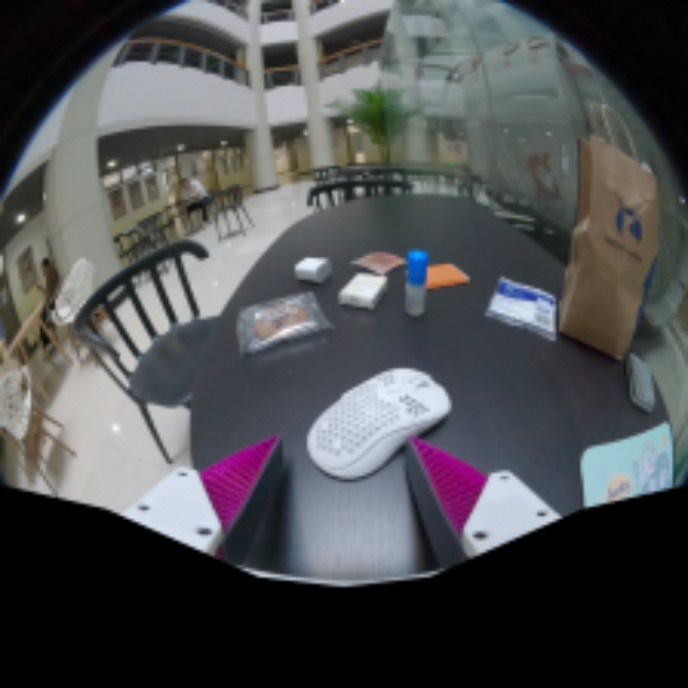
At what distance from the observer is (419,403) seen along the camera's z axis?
0.849 ft

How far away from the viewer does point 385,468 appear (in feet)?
0.781

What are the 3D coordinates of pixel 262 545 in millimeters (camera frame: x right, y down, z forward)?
(-73, 181, 180)

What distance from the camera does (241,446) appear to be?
0.265 meters

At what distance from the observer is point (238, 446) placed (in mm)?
266

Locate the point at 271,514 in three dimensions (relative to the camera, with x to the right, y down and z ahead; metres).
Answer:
(-0.068, 0.159, 0.206)

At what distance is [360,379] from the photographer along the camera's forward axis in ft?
1.083

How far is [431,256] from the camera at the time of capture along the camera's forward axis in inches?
23.69

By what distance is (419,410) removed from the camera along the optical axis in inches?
10.01

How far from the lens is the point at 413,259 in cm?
37.1

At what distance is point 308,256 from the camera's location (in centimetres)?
65.9

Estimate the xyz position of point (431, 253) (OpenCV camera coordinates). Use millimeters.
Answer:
(215, -222, 616)
